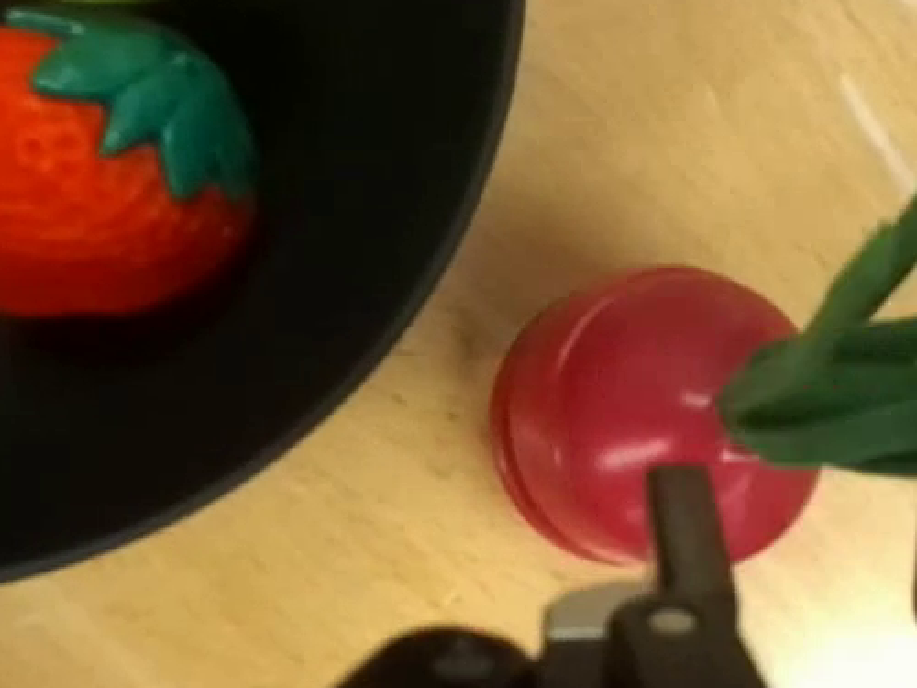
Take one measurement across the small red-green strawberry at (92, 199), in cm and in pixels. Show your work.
Physical span ~ 4.4 cm
Edge pixels: (92, 15), (92, 314)
Apparent span = 314 - 15 = 299 px
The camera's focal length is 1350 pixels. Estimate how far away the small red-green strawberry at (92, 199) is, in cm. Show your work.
Distance from the camera = focal length * physical span / apparent span = 1350 * 4.4 / 299 = 19.9 cm
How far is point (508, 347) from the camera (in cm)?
25.7
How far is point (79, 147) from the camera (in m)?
0.195
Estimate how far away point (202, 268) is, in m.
0.216
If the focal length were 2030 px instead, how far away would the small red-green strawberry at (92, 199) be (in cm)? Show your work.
Distance from the camera = focal length * physical span / apparent span = 2030 * 4.4 / 299 = 29.9 cm
